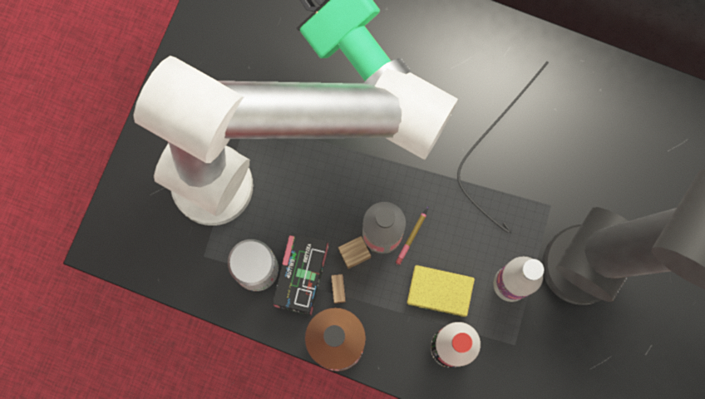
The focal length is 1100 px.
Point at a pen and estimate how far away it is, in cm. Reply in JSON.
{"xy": [411, 237], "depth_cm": 186.0}
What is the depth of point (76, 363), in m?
2.652
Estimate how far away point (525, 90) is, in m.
1.908
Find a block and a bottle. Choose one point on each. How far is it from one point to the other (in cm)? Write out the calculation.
Block: pixel (354, 252), depth: about 183.3 cm
Bottle: pixel (335, 339), depth: about 153.2 cm
Offset across the image: about 11.0 cm
Depth offset = 183.3 - 153.2 = 30.1 cm
Straight-line distance = sqrt(offset across the image^2 + depth offset^2) = sqrt(11.0^2 + 30.1^2) = 32.0 cm
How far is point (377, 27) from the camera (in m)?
1.932
